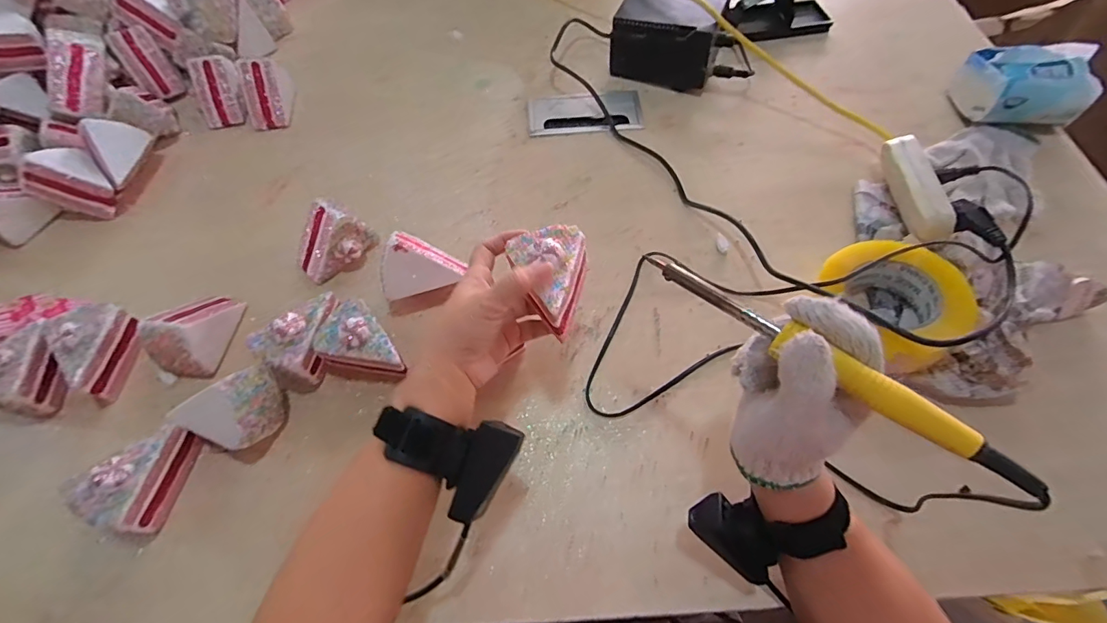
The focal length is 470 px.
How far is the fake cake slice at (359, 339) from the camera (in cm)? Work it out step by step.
Edge pixels: (341, 301), (400, 379)
Actual size ~ 9.6 cm
Apparent size = sqrt((400 - 341)**2 + (379 - 301)**2) = 98 px
Distance from the camera = focal length * actual size / apparent size = 470 * 9.6 / 98 = 46.0 cm
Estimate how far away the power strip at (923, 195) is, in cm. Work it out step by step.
Edge pixels: (890, 139), (940, 240)
Actual size ~ 12.9 cm
Apparent size = sqrt((940 - 890)**2 + (240 - 139)**2) = 113 px
Distance from the camera = focal length * actual size / apparent size = 470 * 12.9 / 113 = 53.7 cm
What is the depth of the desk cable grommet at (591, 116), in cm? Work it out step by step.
Edge pixels: (527, 118), (641, 109)
Actual size ~ 16.2 cm
Apparent size = sqrt((641 - 527)**2 + (118 - 109)**2) = 114 px
Distance from the camera = focal length * actual size / apparent size = 470 * 16.2 / 114 = 66.8 cm
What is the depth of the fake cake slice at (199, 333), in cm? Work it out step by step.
Edge pixels: (139, 324), (240, 323)
Actual size ~ 10.3 cm
Apparent size = sqrt((240 - 139)**2 + (324 - 323)**2) = 101 px
Distance from the camera = focal length * actual size / apparent size = 470 * 10.3 / 101 = 47.9 cm
